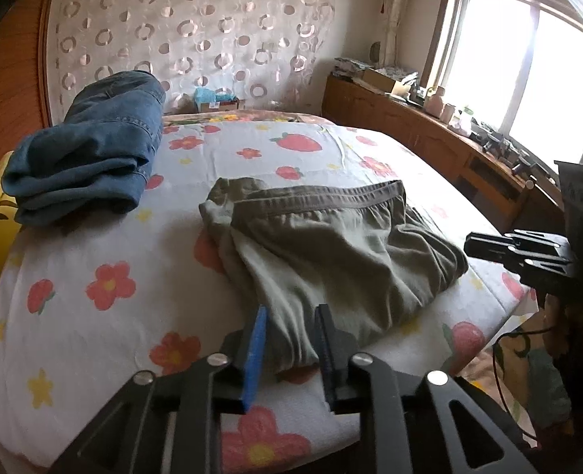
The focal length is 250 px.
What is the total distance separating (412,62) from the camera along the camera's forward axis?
1.554 metres

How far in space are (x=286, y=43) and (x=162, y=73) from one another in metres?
1.008

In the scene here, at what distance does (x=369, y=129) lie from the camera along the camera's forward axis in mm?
1717

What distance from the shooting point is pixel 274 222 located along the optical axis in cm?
17.0

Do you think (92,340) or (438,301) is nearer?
(92,340)

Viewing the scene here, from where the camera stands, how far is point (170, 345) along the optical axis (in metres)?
0.130

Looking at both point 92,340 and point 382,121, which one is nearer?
point 92,340

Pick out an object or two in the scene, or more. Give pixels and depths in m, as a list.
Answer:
- olive pants [326,255]: 0.164 m
- flowered bedsheet [91,324]: 0.123 m

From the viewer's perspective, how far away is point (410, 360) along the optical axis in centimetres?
14.7

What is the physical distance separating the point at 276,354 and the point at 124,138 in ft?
0.730

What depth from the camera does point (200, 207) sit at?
199mm

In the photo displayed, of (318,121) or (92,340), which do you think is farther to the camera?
(318,121)

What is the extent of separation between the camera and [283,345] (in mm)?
123

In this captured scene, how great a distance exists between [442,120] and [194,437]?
189.2 centimetres

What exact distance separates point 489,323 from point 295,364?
202mm

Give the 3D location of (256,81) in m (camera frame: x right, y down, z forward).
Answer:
(-0.290, -1.298, 1.774)

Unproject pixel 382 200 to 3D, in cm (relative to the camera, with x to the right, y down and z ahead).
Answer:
(8.5, -3.4, 22.3)

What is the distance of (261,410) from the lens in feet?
0.366
